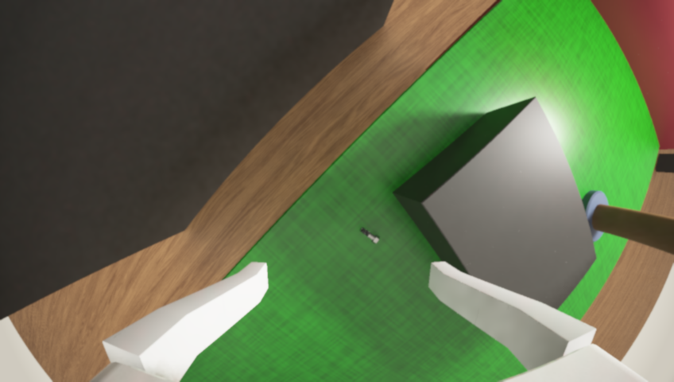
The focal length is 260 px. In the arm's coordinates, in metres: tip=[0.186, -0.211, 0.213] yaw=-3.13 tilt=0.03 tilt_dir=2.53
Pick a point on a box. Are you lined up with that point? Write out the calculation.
Box: at (505, 206)
Spot straight below the gripper: (339, 228)
Error right in the image ≈ 0.144 m
Error up in the image ≈ 0.037 m
Image right, in the arm's axes = (cos(yaw), sin(yaw)) = (cos(-3.13), sin(-3.13)) = (-1.000, -0.012)
Image up, in the arm's axes = (-sin(yaw), cos(yaw)) = (0.012, -1.000)
Move = error right × image right + error up × image up = 0.144 × (-1.000, -0.012) + 0.037 × (0.012, -1.000) = (-0.144, -0.039) m
Goal = tip + move = (0.186, -0.211) + (-0.144, -0.039) = (0.042, -0.250) m
Length of the move = √((-0.144)² + (-0.039)²) = 0.149 m
Lined up (within 0.02 m)? 0.149 ≥ 0.02, so no
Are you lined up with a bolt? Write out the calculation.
Bolt: at (370, 235)
Spot straight below the gripper: (339, 228)
Error right in the image ≈ 0.035 m
Error up in the image ≈ -0.007 m
Image right, in the arm's axes = (cos(yaw), sin(yaw)) = (cos(-3.13), sin(-3.13)) = (-1.000, -0.012)
Image up, in the arm's axes = (-sin(yaw), cos(yaw)) = (0.012, -1.000)
Move = error right × image right + error up × image up = 0.035 × (-1.000, -0.012) + (-0.007) × (0.012, -1.000) = (-0.035, 0.007) m
Goal = tip + move = (0.186, -0.211) + (-0.035, 0.007) = (0.151, -0.204) m
Length of the move = √((-0.035)² + 0.007²) = 0.036 m
Lined up (within 0.02 m)? 0.036 ≥ 0.02, so no
